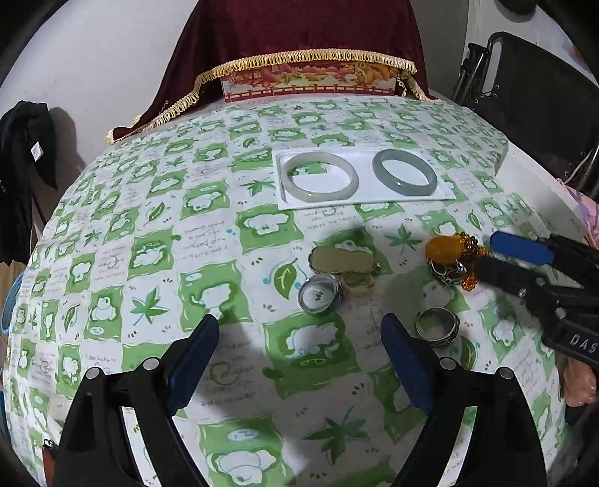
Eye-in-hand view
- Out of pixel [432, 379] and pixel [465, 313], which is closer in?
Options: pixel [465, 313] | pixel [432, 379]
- pixel [432, 379]
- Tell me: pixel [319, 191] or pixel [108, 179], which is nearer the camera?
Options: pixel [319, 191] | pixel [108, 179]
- pixel [319, 191]
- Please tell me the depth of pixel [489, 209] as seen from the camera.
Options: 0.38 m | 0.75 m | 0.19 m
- 0.19 m
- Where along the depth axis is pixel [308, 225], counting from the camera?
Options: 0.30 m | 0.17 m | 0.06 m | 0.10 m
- 0.17 m
